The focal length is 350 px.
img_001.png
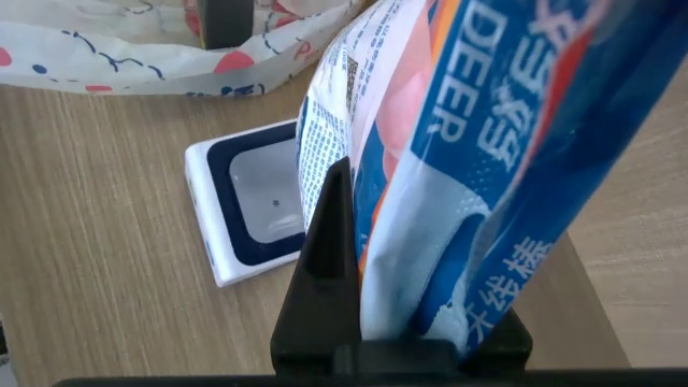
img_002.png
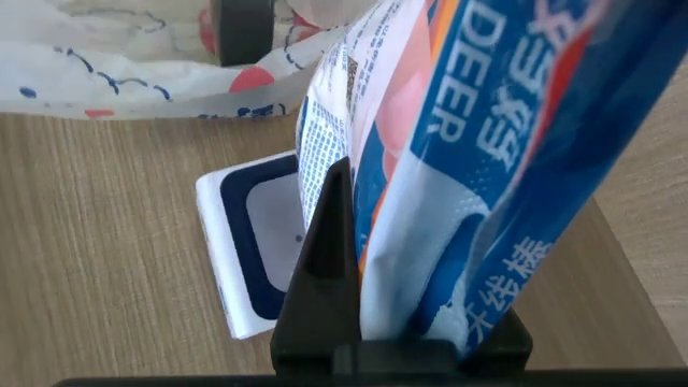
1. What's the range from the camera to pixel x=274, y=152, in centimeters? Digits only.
25.4
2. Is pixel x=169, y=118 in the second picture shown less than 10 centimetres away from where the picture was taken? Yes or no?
no
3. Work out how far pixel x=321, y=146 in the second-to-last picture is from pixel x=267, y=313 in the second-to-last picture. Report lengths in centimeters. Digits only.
16.0
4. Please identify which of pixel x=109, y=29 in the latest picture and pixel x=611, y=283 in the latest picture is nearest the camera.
pixel x=109, y=29 in the latest picture
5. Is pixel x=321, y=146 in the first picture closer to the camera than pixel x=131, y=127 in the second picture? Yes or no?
yes
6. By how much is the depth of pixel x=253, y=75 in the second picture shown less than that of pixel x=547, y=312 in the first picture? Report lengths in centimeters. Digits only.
7.0
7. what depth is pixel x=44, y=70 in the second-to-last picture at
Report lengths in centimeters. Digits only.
23.5
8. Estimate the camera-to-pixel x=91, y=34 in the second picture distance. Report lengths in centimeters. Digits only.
23.8
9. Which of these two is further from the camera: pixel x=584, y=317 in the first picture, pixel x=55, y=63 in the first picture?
pixel x=584, y=317 in the first picture
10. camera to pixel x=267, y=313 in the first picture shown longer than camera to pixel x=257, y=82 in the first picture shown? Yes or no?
no
